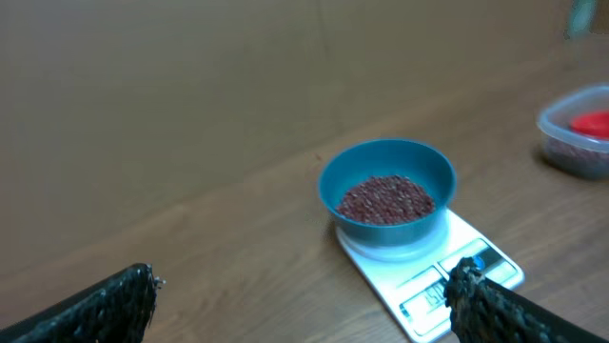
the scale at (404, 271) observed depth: 369 mm
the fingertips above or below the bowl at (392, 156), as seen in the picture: Below
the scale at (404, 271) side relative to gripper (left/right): Right
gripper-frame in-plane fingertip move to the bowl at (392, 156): 128 mm right, 107 mm down
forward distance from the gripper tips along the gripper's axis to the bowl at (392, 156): 349 mm
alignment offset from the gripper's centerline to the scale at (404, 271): 119 mm right, 196 mm down
